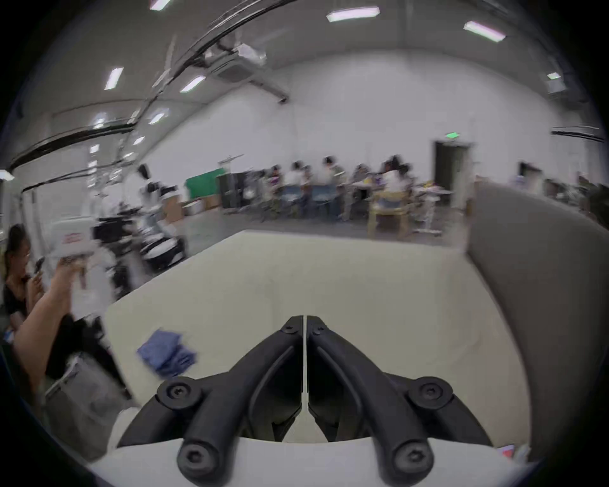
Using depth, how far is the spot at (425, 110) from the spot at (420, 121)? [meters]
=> approx. 0.45 metres
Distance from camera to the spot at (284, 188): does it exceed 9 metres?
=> no
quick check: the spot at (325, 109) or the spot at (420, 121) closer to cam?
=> the spot at (420, 121)
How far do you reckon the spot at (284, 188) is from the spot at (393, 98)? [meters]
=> approx. 4.66 metres
